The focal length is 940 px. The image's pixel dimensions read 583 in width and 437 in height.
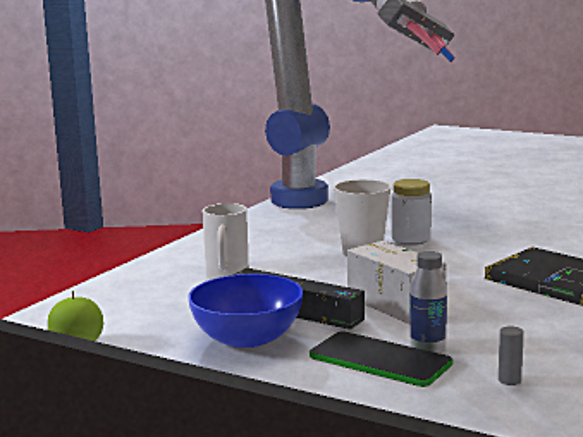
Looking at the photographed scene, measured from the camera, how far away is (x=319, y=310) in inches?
47.71

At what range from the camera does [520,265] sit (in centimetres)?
135.2

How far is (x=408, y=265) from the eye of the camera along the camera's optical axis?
47.73 inches

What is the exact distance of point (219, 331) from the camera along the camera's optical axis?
111.4 centimetres

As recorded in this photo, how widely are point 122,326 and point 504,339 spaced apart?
498 mm

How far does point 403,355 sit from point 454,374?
0.067 m

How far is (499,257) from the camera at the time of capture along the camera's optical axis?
1.448 m

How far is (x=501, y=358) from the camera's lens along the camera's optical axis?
1.028 meters

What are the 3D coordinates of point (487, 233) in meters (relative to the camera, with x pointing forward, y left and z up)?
(1.569, -0.331, -0.025)

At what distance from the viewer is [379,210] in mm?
1434

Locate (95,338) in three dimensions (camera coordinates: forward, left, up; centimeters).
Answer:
(115.2, 23.7, -14.5)

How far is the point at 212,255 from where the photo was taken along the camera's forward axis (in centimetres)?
138.0

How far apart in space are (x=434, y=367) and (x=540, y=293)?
0.986ft

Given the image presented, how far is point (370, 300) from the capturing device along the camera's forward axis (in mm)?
1260

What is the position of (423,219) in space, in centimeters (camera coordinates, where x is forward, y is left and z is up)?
(150.3, -21.4, -0.2)
